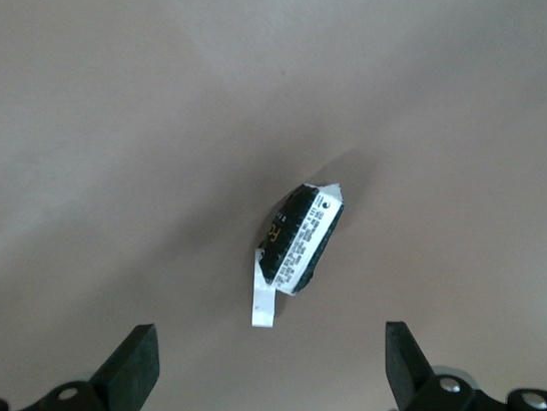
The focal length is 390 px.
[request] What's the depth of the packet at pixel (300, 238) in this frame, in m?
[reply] Approximately 0.274m.
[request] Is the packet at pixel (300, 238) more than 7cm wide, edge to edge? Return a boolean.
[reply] False
